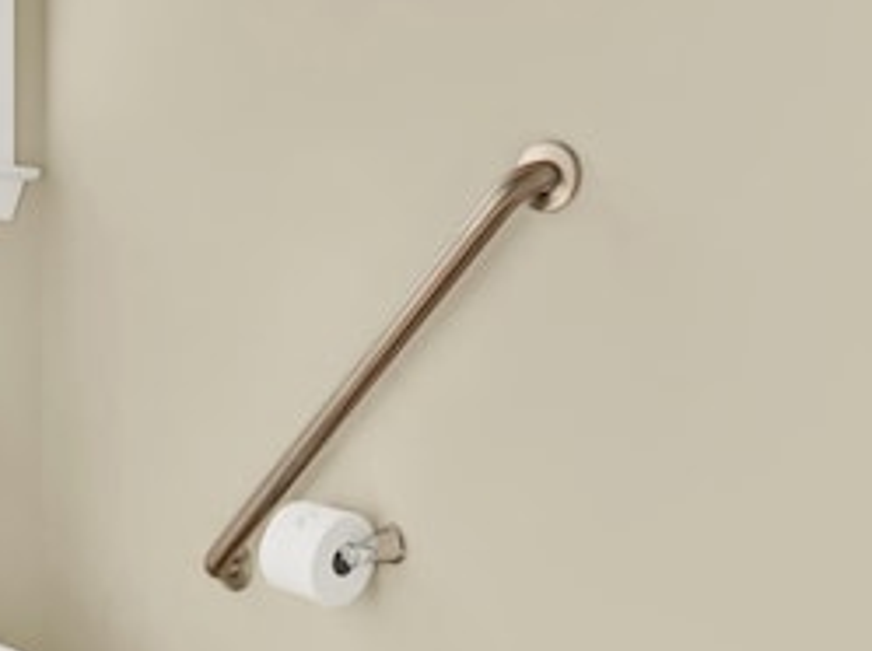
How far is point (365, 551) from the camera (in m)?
1.328
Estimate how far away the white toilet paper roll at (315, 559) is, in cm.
128.1
